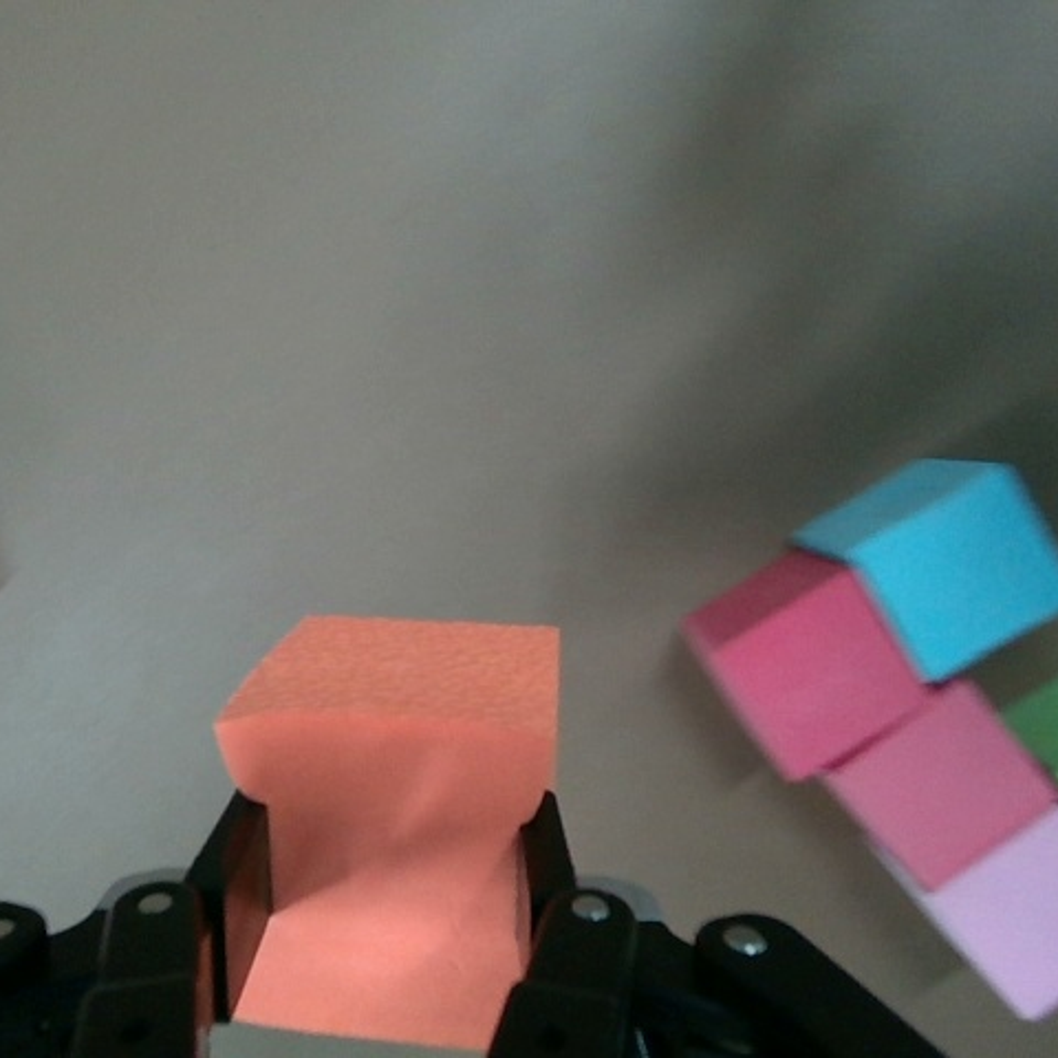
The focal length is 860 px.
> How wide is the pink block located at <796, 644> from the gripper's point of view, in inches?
2.4
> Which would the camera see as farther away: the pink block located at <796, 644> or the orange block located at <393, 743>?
pink block
